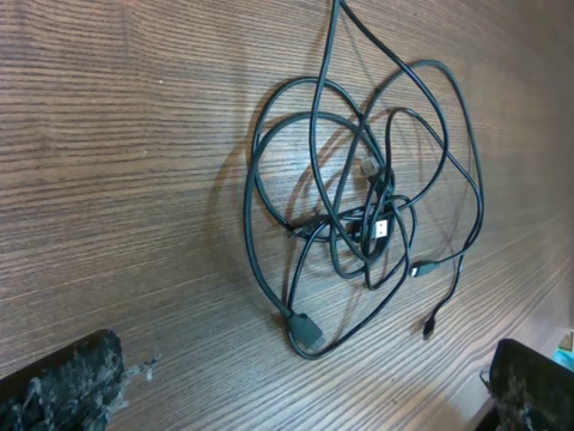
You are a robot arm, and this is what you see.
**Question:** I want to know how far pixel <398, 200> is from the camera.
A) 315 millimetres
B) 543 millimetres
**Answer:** A

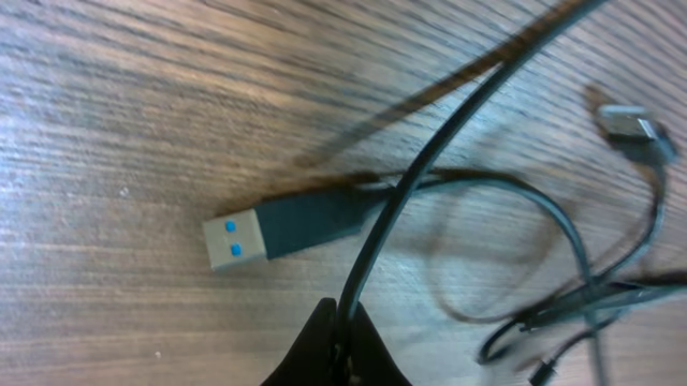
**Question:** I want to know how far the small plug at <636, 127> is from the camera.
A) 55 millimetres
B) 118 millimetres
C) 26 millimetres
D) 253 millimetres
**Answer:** B

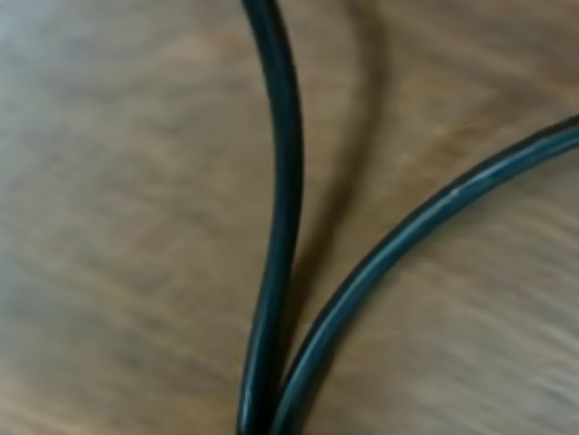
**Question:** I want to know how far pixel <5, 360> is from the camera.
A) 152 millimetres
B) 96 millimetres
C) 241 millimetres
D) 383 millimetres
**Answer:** B

